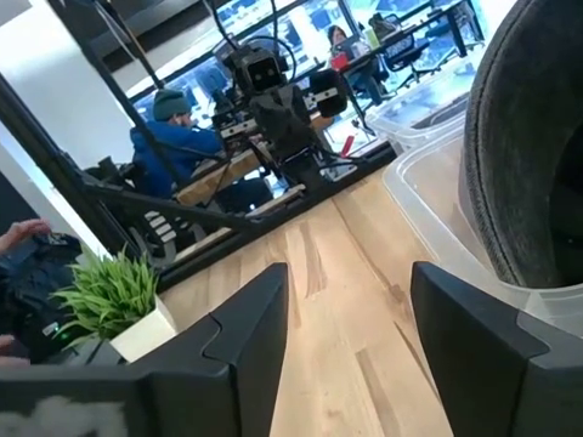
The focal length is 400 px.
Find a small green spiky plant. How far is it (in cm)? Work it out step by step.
Position in the image: (107, 298)
Edges: (100, 258), (113, 338)
Apparent size = sqrt((113 - 100)^2 + (338 - 258)^2) = 81 px
Physical size: about 9.8 cm
Distance = focal length * physical size / apparent size = 400 * 9.8 / 81 = 48.4 cm
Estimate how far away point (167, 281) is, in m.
0.751
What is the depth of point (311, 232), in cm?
63.5
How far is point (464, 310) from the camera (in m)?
0.076
